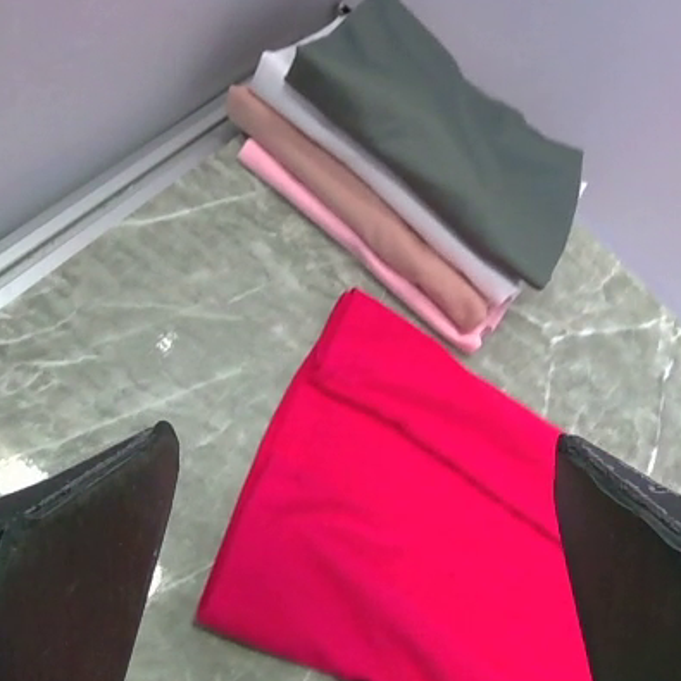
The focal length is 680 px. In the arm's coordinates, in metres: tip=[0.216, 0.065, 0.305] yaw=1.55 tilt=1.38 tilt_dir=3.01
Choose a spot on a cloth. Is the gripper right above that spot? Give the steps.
Cloth: pixel (380, 76)
Where the gripper would land: (134, 603)
Error right in the picture ≈ 0.087 m
Error up in the picture ≈ 0.351 m
Picture right, in the arm's axes = (cos(yaw), sin(yaw)) = (cos(1.55), sin(1.55)) = (0.021, 1.000)
Picture up, in the arm's axes = (-sin(yaw), cos(yaw)) = (-1.000, 0.021)
Move = error right * picture right + error up * picture up = 0.087 * (0.021, 1.000) + 0.351 * (-1.000, 0.021) = (-0.349, 0.094) m
Goal = tip + move = (0.216, 0.065) + (-0.349, 0.094) = (-0.133, 0.159) m
Distance to move = sqrt((-0.349)^2 + 0.094^2) = 0.361 m
Lined up (within 0.02 m)? 0.361 >= 0.02, so no
